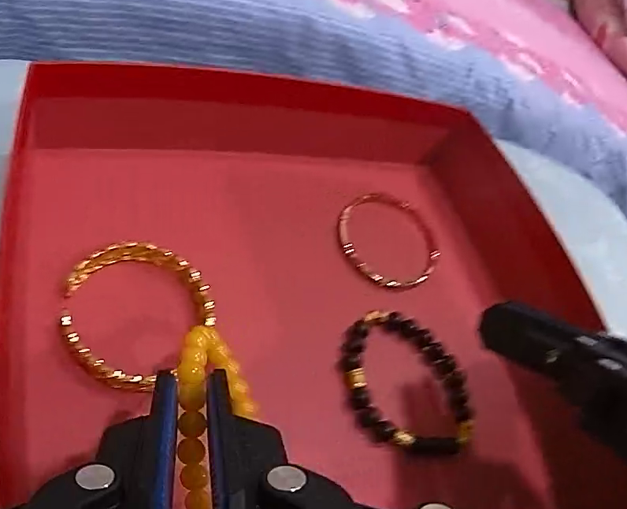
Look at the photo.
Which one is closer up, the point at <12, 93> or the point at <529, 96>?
point at <12, 93>

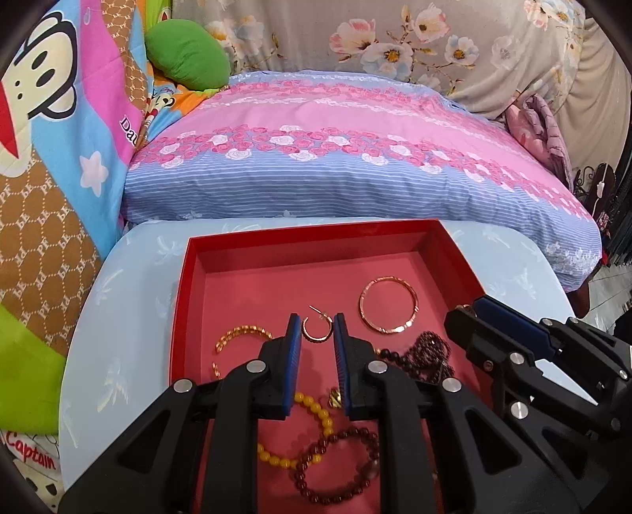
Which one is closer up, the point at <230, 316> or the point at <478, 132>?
point at <230, 316>

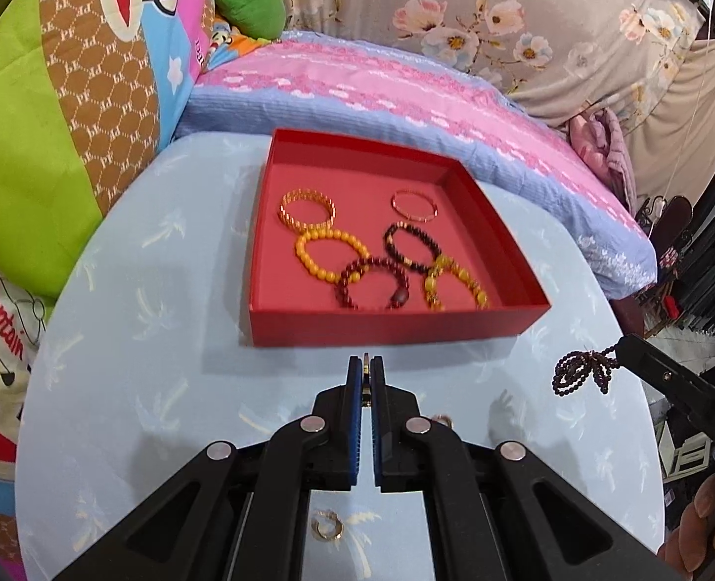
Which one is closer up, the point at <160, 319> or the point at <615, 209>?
point at <160, 319>

